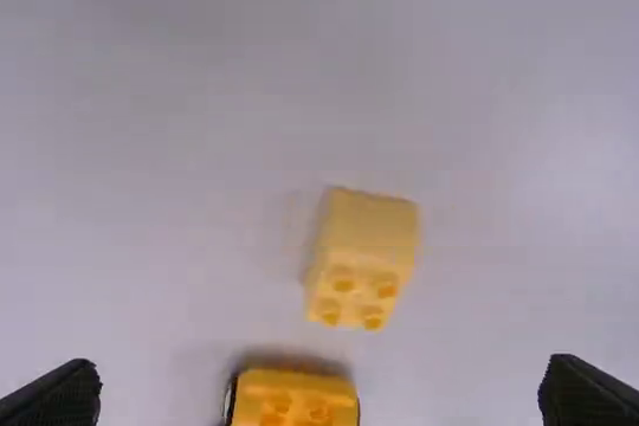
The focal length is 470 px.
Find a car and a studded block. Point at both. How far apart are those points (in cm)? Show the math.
Car: at (290, 415), depth ≈ 19.9 cm
Studded block: at (362, 257), depth ≈ 15.7 cm
Difference across the image ≈ 7.7 cm
Depth difference = 19.9 - 15.7 = 4.2 cm
Straight-line distance = √(difference across the image² + depth difference²) = √(7.7² + 4.2²) = 8.8 cm
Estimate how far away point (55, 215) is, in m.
0.16
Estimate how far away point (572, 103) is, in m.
0.15
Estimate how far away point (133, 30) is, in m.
0.13
